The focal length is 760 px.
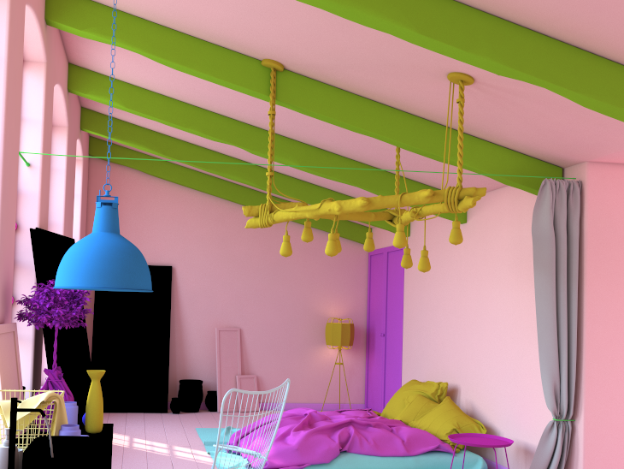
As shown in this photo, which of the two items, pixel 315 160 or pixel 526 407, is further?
pixel 315 160

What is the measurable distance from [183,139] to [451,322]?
4.12 m

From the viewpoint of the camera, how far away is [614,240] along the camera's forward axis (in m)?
6.57

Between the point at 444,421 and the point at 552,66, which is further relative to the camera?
the point at 444,421

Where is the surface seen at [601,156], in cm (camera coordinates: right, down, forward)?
(234, -63, 636)

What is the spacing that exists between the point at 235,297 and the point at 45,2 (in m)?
6.55

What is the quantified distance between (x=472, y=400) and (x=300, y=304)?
4207mm

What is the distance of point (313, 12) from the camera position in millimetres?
5204

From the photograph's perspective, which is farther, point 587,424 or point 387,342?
point 387,342

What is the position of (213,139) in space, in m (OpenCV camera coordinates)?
(-1.08, -1.04, 8.28)

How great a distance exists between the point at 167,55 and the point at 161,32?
0.19 meters

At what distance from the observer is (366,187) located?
28.1 ft

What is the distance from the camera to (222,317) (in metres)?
11.7

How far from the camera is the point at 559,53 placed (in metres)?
4.67

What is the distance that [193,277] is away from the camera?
11.7 metres

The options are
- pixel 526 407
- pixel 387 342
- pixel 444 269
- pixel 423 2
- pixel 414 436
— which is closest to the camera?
pixel 423 2

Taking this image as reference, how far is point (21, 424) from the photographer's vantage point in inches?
143

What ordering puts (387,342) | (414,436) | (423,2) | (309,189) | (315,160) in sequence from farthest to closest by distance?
(387,342) → (309,189) → (315,160) → (414,436) → (423,2)

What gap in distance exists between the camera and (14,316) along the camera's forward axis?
19.6 feet

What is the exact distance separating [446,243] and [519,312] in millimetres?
1979

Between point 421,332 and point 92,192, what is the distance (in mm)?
5367

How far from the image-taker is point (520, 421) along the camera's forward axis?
290 inches

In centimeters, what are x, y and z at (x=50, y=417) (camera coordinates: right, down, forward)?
(-148, 103, 415)
